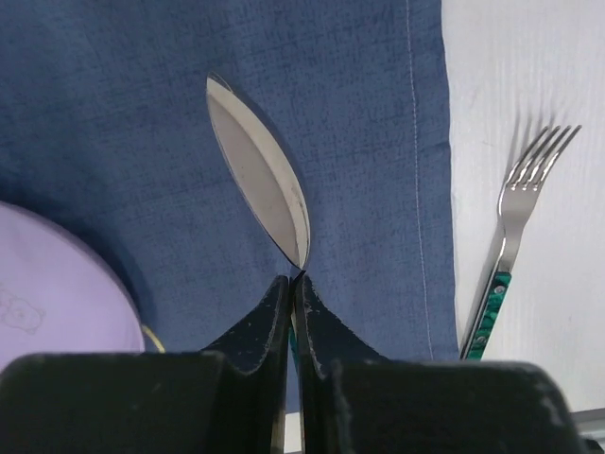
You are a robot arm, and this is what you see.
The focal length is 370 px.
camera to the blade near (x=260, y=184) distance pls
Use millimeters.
around 130 mm

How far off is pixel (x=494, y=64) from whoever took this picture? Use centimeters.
around 19.8 cm

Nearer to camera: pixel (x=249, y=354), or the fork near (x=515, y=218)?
pixel (x=249, y=354)

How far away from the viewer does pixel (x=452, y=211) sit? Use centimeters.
around 23.6 cm

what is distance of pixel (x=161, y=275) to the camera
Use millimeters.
around 252 mm

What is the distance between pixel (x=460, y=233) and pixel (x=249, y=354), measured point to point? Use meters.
around 0.205 m

